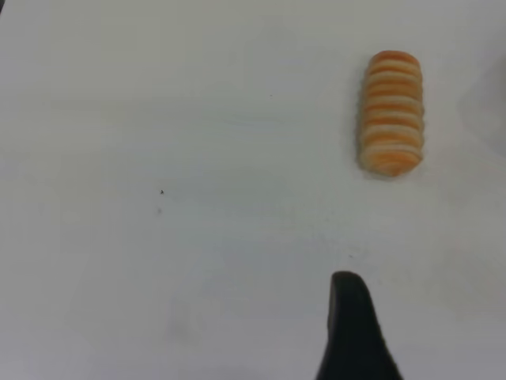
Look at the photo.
Query: Give me the width of the bread, please. Answer in a sentence.
Result: The estimated width of the bread is 0.065 m.
Query: Give me the range from the camera to the bread. Answer in a sentence.
Result: From the lens, the bread is about 0.489 m away.
